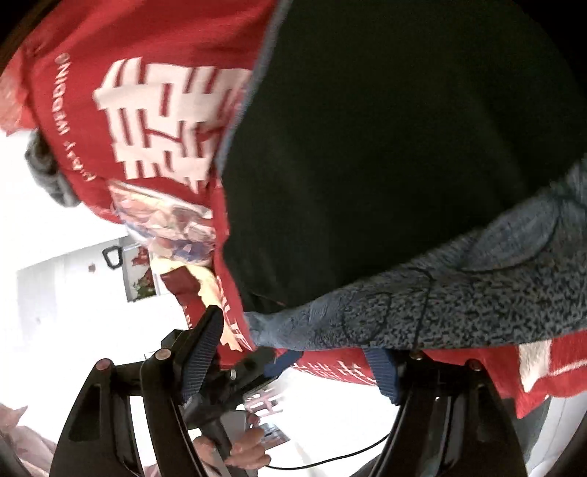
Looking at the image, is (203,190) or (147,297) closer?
(203,190)

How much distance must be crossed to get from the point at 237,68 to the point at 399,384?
1.443 feet

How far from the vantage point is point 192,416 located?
0.412ft

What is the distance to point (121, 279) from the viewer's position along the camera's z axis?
234.3 centimetres

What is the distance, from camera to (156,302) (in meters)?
2.433

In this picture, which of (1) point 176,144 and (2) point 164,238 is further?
(2) point 164,238

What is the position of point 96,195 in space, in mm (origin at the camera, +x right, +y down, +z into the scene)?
(-616, -177, 520)

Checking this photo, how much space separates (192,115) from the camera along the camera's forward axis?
0.343m

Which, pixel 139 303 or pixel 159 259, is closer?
pixel 159 259

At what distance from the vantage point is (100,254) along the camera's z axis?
231.7 centimetres

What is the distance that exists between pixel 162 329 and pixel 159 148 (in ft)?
8.461

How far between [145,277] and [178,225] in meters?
2.495

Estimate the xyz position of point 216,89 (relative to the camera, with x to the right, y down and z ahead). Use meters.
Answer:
(-0.126, -0.285, 0.313)

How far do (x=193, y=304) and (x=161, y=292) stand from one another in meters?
2.123

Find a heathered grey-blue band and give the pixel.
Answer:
[458,286]

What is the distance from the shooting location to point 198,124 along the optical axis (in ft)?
1.213

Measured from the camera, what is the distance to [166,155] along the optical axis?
1.406 ft

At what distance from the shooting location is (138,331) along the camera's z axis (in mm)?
2192
